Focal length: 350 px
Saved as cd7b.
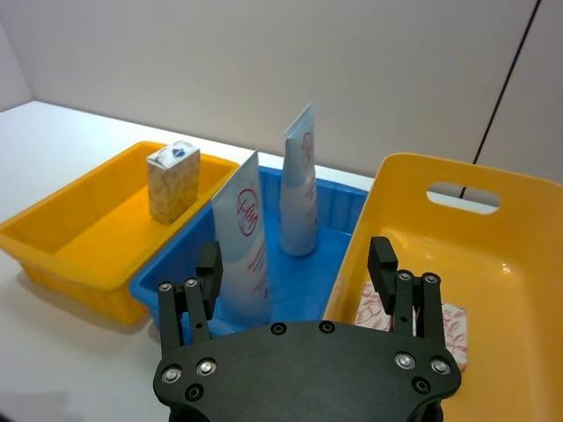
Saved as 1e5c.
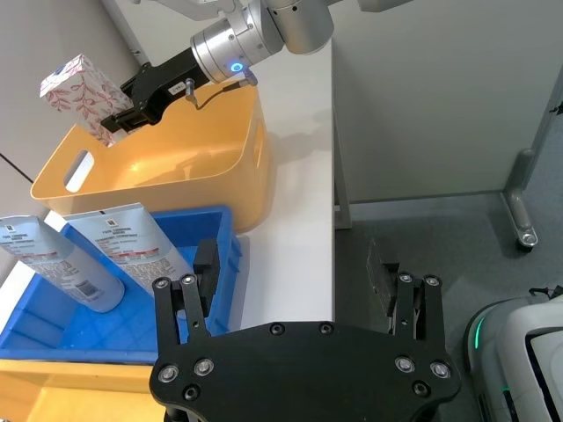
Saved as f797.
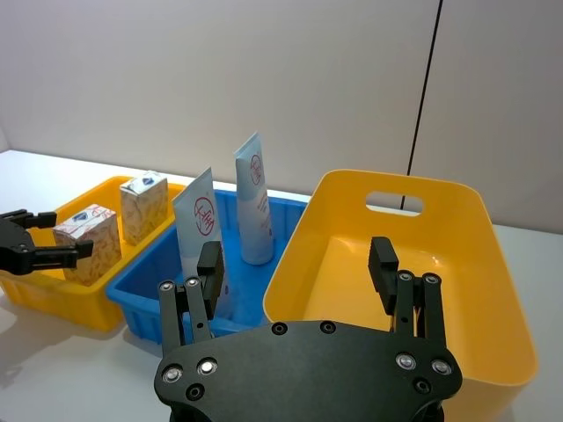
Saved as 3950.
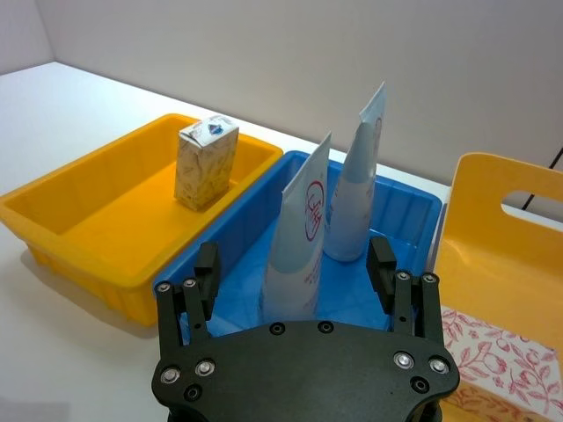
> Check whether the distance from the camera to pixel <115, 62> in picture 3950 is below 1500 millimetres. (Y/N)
Y
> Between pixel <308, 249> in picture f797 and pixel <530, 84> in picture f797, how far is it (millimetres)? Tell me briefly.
Close to 403 millimetres.
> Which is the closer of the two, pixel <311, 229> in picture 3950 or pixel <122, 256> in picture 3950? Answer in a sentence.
Pixel <311, 229> in picture 3950 is closest.
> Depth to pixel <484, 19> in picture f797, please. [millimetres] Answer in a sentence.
Pixel <484, 19> in picture f797 sits about 469 millimetres away.
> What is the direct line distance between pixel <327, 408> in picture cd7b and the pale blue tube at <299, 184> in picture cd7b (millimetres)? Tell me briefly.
About 268 millimetres.
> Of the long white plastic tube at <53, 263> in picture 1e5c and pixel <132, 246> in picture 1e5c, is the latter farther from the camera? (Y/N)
N
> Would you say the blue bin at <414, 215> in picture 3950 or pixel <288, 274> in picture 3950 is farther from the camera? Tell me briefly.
Probably the blue bin at <414, 215> in picture 3950.
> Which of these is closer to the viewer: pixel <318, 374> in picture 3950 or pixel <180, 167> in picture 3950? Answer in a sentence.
The nearer one is pixel <318, 374> in picture 3950.
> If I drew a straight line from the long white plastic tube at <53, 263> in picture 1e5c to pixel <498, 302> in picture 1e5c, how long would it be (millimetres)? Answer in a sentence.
My estimate is 1151 millimetres.
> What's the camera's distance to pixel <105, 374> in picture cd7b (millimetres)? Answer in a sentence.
Pixel <105, 374> in picture cd7b sits about 314 millimetres away.
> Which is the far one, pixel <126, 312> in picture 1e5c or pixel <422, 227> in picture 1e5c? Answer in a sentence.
It's pixel <422, 227> in picture 1e5c.
